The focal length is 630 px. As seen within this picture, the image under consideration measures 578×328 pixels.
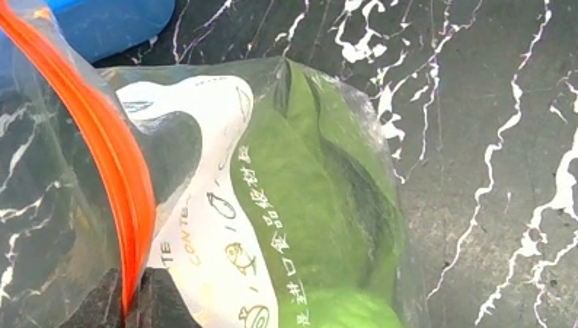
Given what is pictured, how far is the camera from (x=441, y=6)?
0.391 metres

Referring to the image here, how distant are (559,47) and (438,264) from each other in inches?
5.19

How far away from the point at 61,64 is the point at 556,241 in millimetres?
286

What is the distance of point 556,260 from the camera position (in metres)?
0.349

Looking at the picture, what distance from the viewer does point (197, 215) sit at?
0.551ft

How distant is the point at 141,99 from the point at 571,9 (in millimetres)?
281

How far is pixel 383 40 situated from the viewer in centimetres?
39.3

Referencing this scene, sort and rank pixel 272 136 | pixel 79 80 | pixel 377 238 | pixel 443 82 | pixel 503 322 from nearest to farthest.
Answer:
1. pixel 79 80
2. pixel 272 136
3. pixel 377 238
4. pixel 503 322
5. pixel 443 82

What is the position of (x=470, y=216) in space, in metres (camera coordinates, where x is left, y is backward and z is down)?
(-0.095, -0.362, 0.029)

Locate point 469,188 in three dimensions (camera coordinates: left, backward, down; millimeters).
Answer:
(-95, -365, 14)

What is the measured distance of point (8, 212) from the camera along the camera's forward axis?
180mm

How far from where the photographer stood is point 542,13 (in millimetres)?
379

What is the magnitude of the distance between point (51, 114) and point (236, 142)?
0.053 meters

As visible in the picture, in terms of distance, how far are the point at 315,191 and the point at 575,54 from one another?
0.182 m

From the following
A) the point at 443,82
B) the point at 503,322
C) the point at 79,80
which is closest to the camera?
the point at 79,80

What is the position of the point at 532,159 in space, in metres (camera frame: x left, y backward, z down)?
(-0.125, -0.363, -0.001)

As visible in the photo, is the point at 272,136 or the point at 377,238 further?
the point at 377,238

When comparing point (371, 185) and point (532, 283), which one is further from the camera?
point (532, 283)

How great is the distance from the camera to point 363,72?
39.1 cm

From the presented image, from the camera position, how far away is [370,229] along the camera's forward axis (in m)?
0.297

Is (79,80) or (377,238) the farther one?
(377,238)

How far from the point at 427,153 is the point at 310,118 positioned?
4.50 inches

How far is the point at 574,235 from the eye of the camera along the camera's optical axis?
1.149 ft
